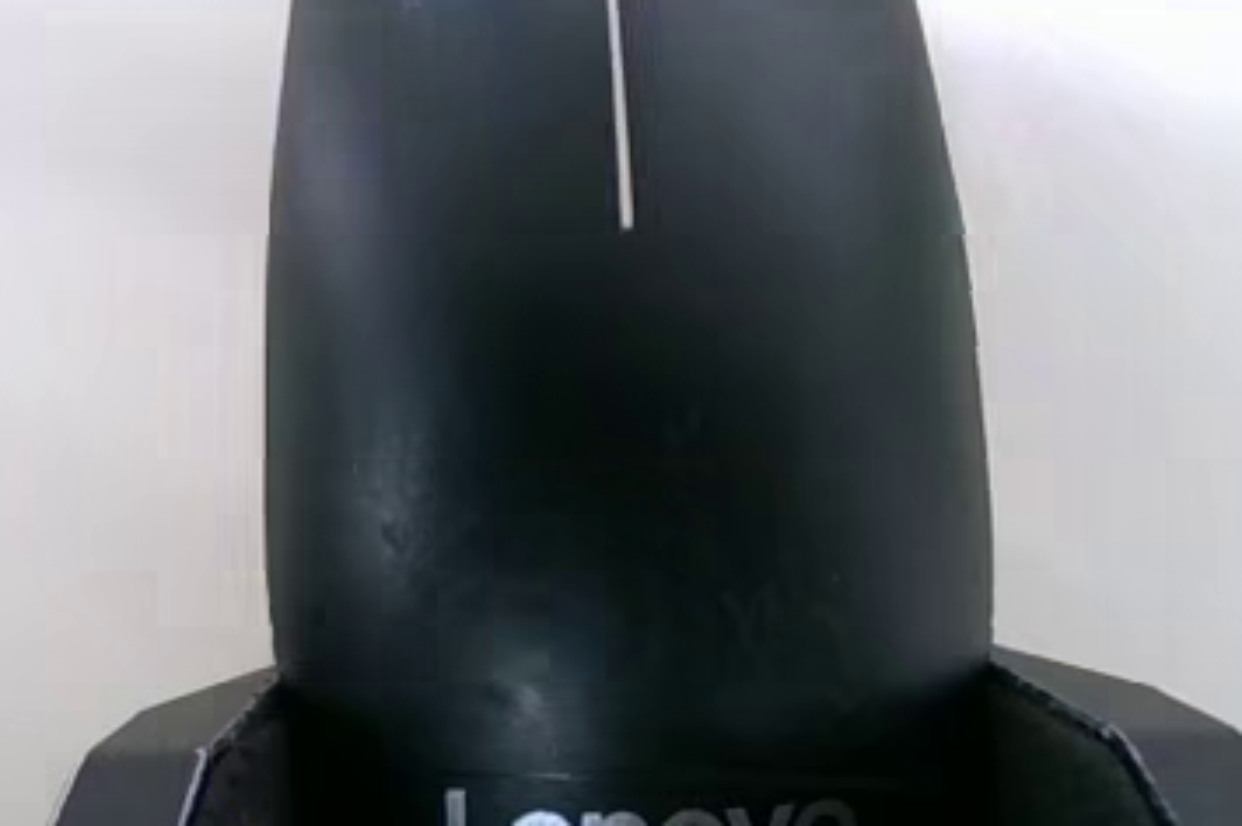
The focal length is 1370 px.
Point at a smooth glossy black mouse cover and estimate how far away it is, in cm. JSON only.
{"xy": [627, 495], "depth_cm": 8.4}
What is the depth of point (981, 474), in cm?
9.5
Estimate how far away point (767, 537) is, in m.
0.083
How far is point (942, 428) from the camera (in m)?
0.091
